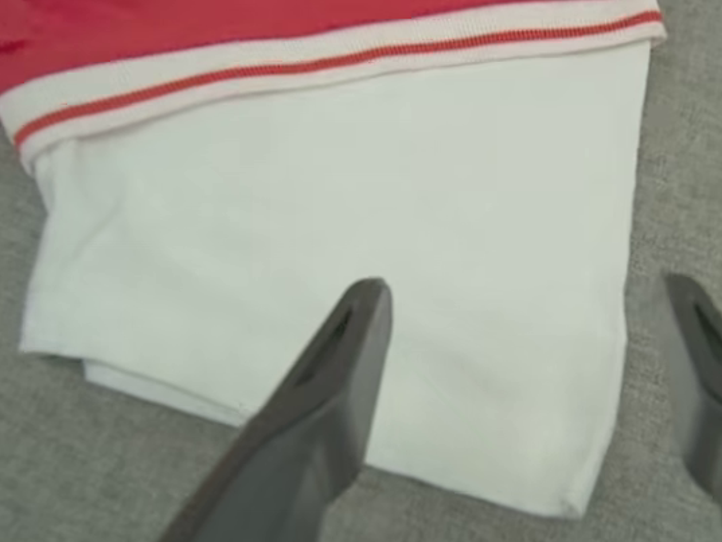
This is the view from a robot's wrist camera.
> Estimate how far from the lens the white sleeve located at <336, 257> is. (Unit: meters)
0.150 m
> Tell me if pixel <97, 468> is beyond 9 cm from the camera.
Yes
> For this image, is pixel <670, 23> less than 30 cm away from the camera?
Yes
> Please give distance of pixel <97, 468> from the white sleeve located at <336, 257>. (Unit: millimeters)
62 mm
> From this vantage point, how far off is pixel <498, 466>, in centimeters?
13.0 cm
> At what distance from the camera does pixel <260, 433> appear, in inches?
3.3 in
